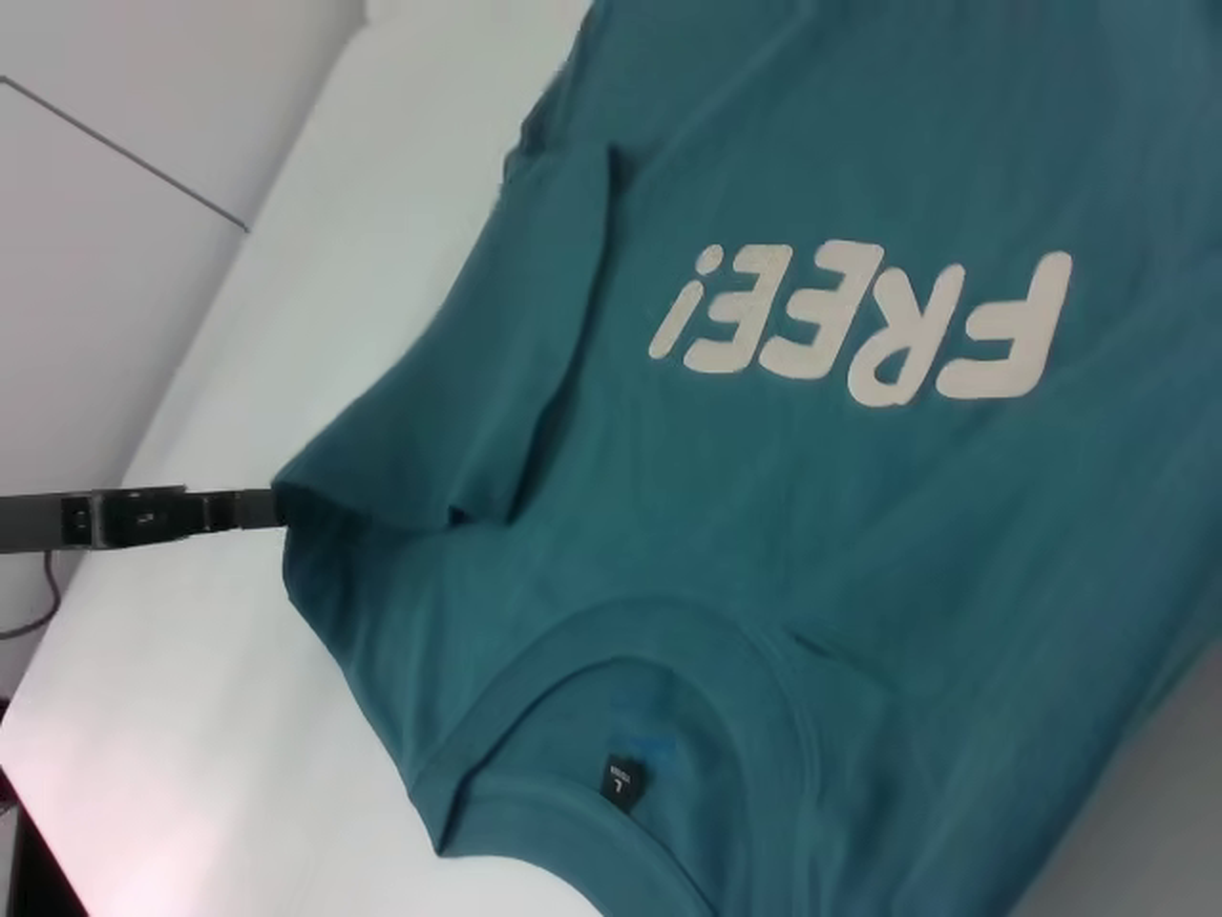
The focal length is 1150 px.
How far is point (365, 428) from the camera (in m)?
0.58
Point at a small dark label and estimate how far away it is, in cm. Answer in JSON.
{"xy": [621, 774], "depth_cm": 39.3}
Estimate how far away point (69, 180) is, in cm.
84.3
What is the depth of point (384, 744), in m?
0.49
